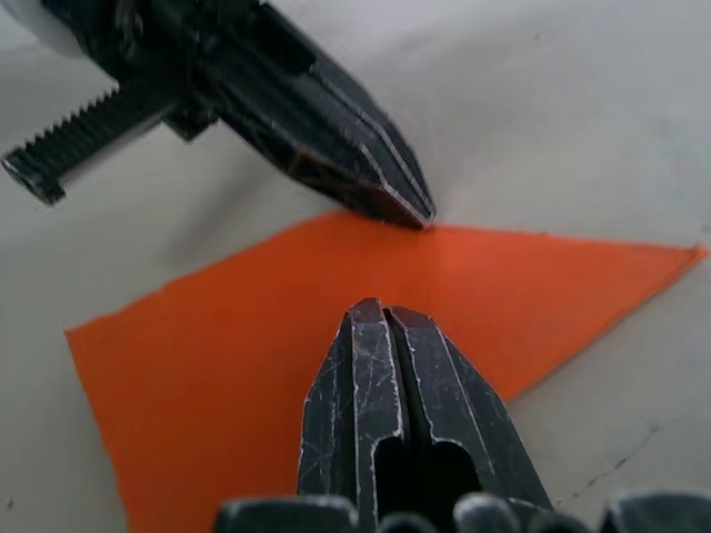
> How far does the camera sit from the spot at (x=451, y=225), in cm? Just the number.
12.7
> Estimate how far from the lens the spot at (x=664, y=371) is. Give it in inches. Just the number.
3.7
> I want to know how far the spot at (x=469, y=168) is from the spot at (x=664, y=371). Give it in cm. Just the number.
7.6
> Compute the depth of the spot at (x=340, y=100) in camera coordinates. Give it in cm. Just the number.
11.6
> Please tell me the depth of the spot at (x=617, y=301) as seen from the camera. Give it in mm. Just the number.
102
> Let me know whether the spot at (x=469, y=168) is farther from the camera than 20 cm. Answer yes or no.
no
